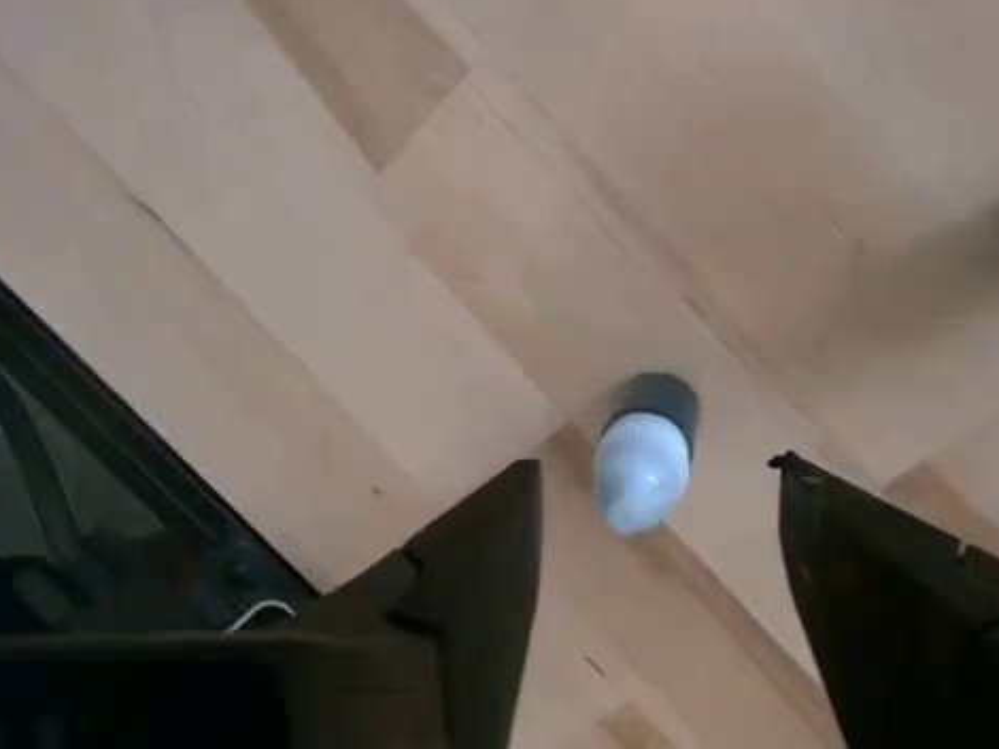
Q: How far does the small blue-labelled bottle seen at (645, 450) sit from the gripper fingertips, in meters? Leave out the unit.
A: 0.016
